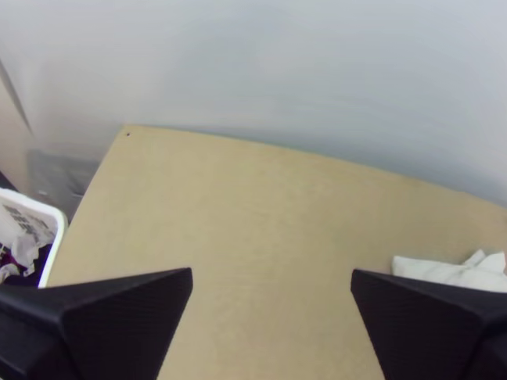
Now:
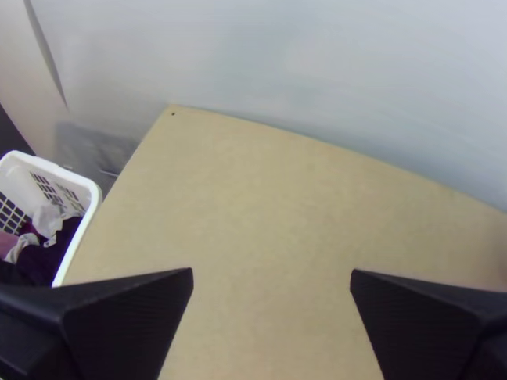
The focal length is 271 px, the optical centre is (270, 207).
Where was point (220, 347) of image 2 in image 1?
[187, 361]
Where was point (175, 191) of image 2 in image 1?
[133, 211]
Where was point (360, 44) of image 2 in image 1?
[300, 44]
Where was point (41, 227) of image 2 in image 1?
[19, 257]
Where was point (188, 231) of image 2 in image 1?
[148, 250]
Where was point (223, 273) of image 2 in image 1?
hidden
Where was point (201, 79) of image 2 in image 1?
[151, 97]
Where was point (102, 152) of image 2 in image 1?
[71, 175]
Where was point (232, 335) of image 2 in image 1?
[198, 349]
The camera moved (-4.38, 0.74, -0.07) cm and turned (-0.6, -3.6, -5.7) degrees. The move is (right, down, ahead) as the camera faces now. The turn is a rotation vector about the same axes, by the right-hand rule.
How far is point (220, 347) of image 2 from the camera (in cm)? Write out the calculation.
Same point in image 1: (187, 361)
Lens distortion: too large to triangulate
Estimated depth ≈ 30.6 cm
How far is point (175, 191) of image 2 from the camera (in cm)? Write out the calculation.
Same point in image 1: (133, 211)
Lens distortion: too large to triangulate
Estimated depth ≈ 40.7 cm
